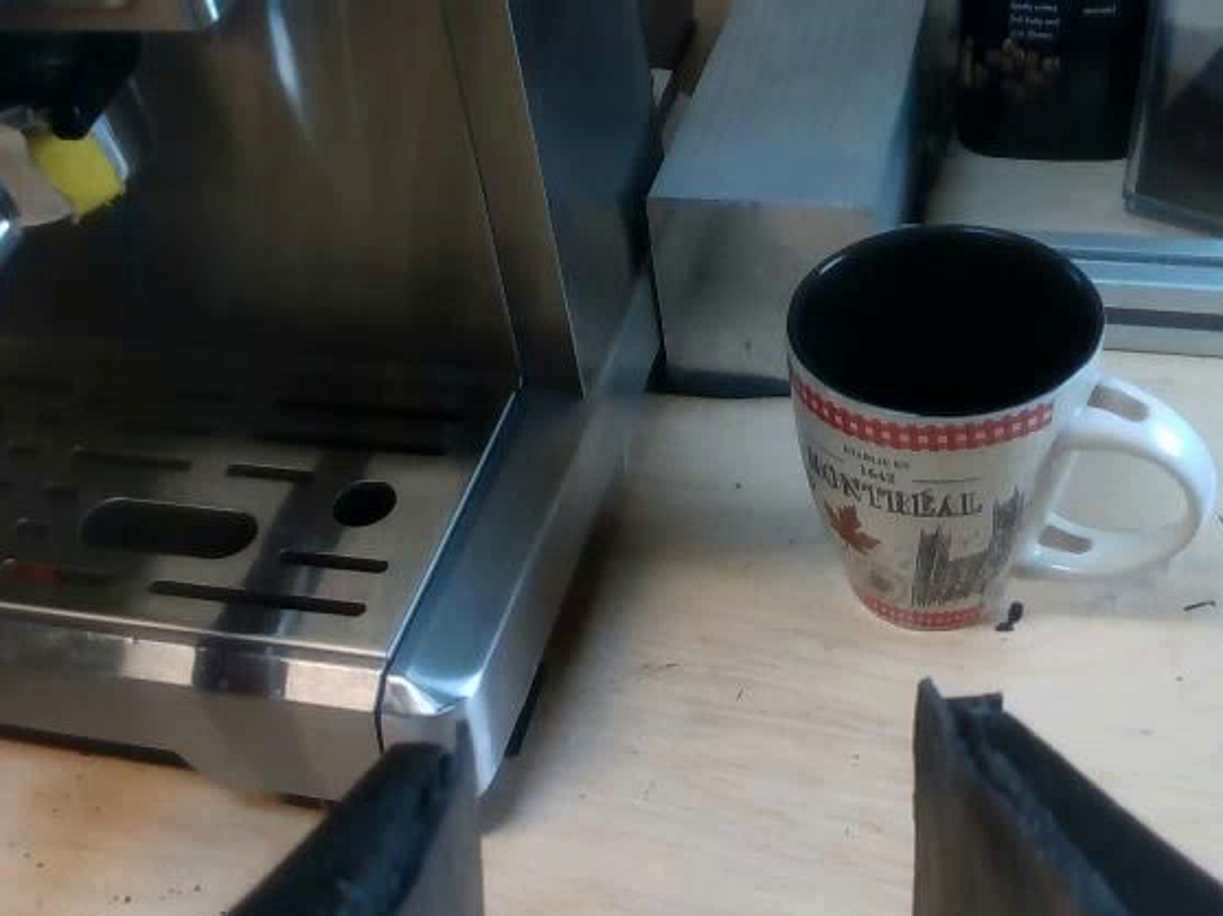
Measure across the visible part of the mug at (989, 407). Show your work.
Actual size ~ 10.7 cm
Edge pixels: (933, 226), (1042, 573)
Size in pixels = sqrt((1042 - 933)**2 + (573 - 226)**2) = 364 px
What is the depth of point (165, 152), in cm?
39.8
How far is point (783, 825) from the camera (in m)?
0.373
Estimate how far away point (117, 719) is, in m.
0.380
